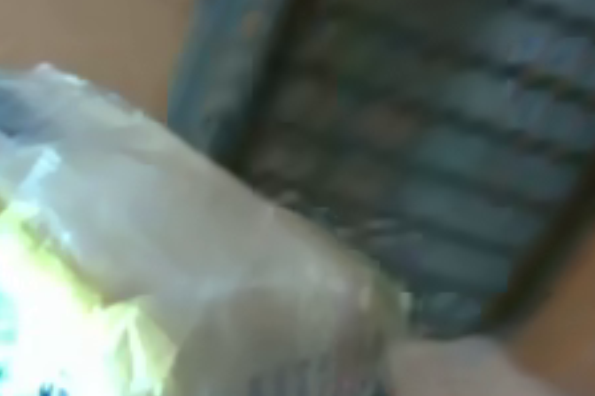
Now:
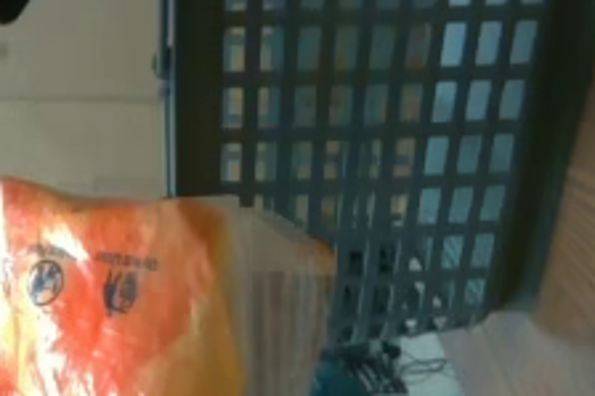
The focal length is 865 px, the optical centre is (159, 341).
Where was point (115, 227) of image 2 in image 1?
moved
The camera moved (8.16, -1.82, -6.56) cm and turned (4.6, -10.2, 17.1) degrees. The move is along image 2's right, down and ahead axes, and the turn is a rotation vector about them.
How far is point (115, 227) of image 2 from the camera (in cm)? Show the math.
Match in image 1: it moved, so can't triangulate
Estimated depth: about 8.6 cm
